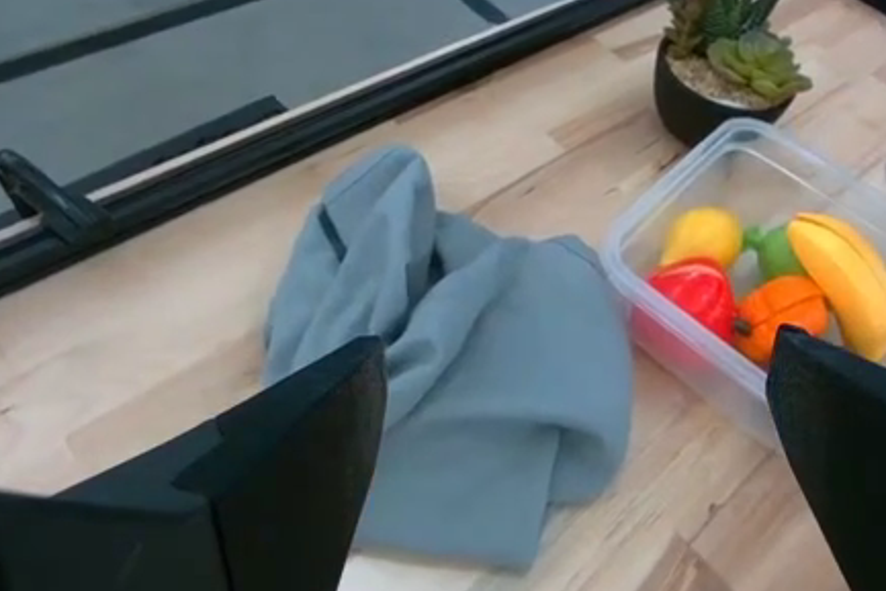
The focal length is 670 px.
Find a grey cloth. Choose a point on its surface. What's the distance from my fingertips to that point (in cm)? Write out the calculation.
Where the fingertips would meet: at (573, 361), depth ≈ 11.0 cm
Grey cloth: at (490, 307), depth ≈ 34.2 cm
Forward = object depth - fingertip depth = 34.2 - 11.0 = 23.2 cm
Right of the fingertips ≈ -2.1 cm
Down from the fingertips ≈ 1.3 cm
Distance = √(forward² + right² + down²) = √(23.2² + (-2.1)² + 1.3²) = 23.3 cm
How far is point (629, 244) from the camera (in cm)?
35.2
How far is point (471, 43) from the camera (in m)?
0.51
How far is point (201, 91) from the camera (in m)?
1.62
